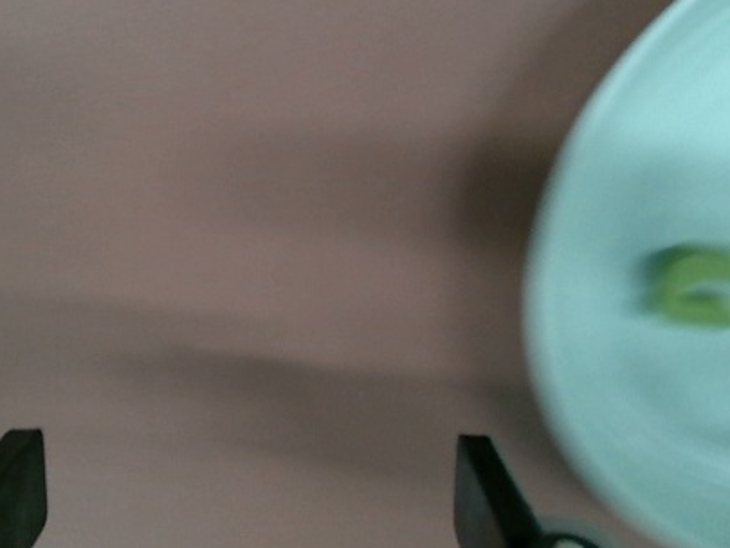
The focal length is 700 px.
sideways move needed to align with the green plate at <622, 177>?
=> 10.1 centimeters to the right or so.
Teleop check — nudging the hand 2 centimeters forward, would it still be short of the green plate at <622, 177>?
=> Yes.
